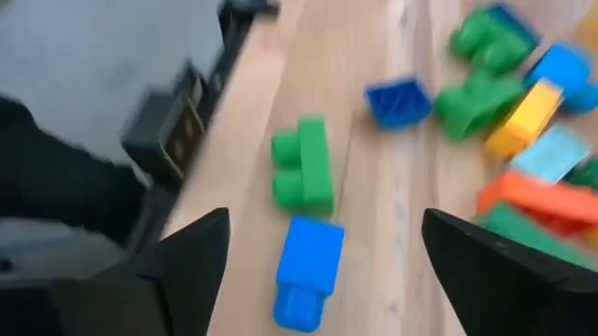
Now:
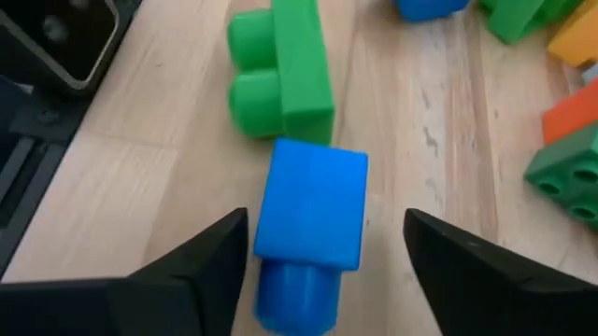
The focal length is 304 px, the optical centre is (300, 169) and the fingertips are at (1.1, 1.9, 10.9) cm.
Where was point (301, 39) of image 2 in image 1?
[315, 153]
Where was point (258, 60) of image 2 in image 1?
[290, 162]
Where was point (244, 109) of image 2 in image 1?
[281, 194]
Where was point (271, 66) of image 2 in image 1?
[297, 165]
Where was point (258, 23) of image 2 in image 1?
[290, 140]
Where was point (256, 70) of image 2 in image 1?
[289, 168]
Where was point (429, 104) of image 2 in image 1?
[398, 187]
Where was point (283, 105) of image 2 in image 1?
[304, 191]
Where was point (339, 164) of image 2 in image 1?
[326, 234]
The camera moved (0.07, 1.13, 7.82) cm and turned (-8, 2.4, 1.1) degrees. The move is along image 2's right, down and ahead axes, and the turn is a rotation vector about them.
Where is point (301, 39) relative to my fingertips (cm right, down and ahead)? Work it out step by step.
In image 1: (315, 153)
Lens distortion: small
Without the rotation = (315, 153) rotated by (8, -2.4, -1.1) degrees = (302, 110)
Disparity in y = 110 - 39 = 71 px
Pixels from centre = 110 - 169 = -59 px
Depth = (focal length * move down - pixels from centre * move ahead) / disparity = (304 * 1.13 - (-59) * 7.82) / 71 = (343.52 - (-461.38)) / 71 = 804.9 / 71 = 11.3 cm
Right of the camera = (x - centre x) * depth / focal length = (301 - 300) * 11.3 / 304 = 0.0 cm
Down from the camera = (y - centre y) * depth / focal length = (39 - 169) * 11.3 / 304 = -4.8 cm
From the fingertips = (right, down, depth) - fingertips = (0.0, -4.8, 11.3) - (1.1, 1.9, 10.9) = (-1.1, -6.7, 0.4) cm
Between the fingers? no
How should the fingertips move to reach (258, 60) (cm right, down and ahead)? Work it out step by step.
In image 1: (290, 162)
Lens distortion: small
Without the rotation = (290, 162) rotated by (8, -2.4, -1.1) degrees = (276, 119)
Disparity in y = 119 - 60 = 59 px
Pixels from centre = 119 - 169 = -50 px
Depth = (focal length * move down - pixels from centre * move ahead) / disparity = (304 * 1.13 - (-50) * 7.82) / 59 = (343.52 - (-391)) / 59 = 734.52 / 59 = 12.4 cm
Right of the camera = (x - centre x) * depth / focal length = (258 - 300) * 12.4 / 304 = -1.7 cm
Down from the camera = (y - centre y) * depth / focal length = (60 - 169) * 12.4 / 304 = -4.4 cm
From the fingertips = (right, down, depth) - fingertips = (-1.7, -4.4, 12.4) - (1.1, 1.9, 10.9) = (-2.8, -6.3, 1.5) cm
Between the fingers? no
